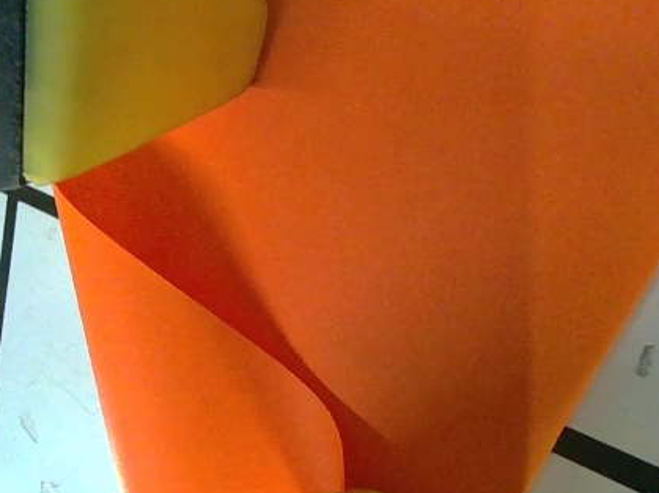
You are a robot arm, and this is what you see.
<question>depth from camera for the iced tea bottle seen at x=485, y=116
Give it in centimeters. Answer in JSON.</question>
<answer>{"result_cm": null}</answer>
<question>The spot at x=159, y=492: less than 5.2 cm from camera? Answer in JSON.</question>
<answer>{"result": false}</answer>
<question>The spot at x=213, y=303 is how far from the camera, in centimeters? Answer in JSON.</question>
<answer>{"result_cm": 10.2}</answer>
